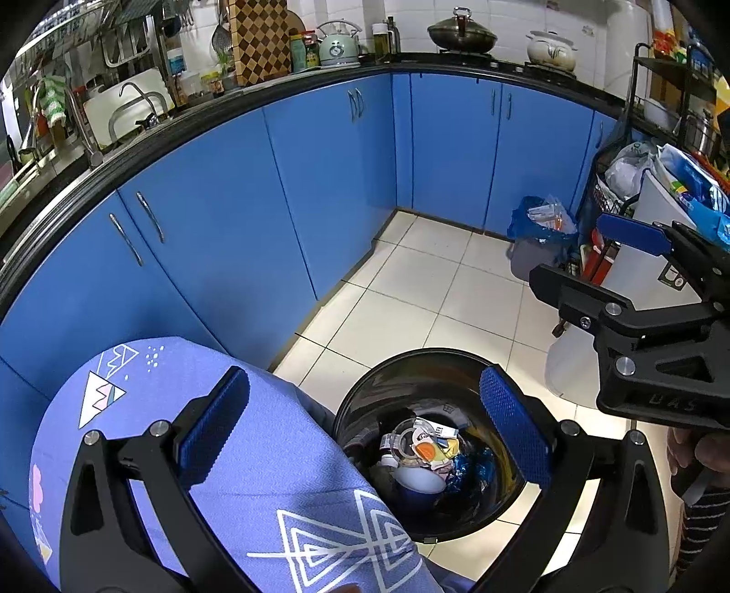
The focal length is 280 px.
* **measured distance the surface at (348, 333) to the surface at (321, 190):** 49.2 cm
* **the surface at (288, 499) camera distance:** 16.5 cm
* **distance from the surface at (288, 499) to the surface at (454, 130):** 123.5 cm
